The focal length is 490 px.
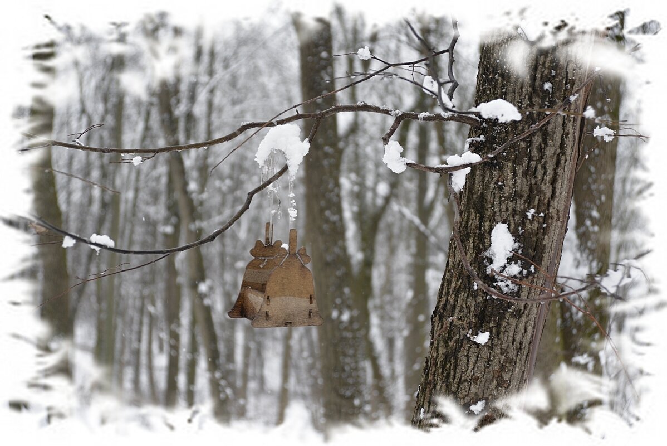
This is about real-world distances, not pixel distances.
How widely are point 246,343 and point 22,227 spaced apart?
38.1ft

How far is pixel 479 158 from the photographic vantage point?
1.96m

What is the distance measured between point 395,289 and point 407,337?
425 cm

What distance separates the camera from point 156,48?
745 cm

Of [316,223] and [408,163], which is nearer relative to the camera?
[408,163]

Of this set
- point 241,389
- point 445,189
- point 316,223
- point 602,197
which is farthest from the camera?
point 241,389

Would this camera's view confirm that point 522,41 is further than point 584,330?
No

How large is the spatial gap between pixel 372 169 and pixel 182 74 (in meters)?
4.09

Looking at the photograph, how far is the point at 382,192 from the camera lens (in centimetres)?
973

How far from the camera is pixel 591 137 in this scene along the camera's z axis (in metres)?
3.93

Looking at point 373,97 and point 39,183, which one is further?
point 373,97

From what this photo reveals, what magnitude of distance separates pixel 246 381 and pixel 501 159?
1336 cm

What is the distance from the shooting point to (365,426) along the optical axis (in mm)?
5566

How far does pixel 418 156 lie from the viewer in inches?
355

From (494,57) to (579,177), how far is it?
2.34m

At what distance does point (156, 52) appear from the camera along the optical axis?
745cm

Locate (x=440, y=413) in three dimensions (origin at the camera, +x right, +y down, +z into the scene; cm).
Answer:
(48, 86, 221)

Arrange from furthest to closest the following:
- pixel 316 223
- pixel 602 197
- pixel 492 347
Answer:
pixel 316 223
pixel 602 197
pixel 492 347

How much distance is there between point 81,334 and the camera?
16.0m

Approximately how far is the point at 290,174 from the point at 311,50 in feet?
12.3

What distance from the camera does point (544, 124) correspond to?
78.7 inches

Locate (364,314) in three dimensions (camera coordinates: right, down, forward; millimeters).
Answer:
(397, 1148, 6180)

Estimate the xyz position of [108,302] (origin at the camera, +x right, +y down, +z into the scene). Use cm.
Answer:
(-424, 149, 923)
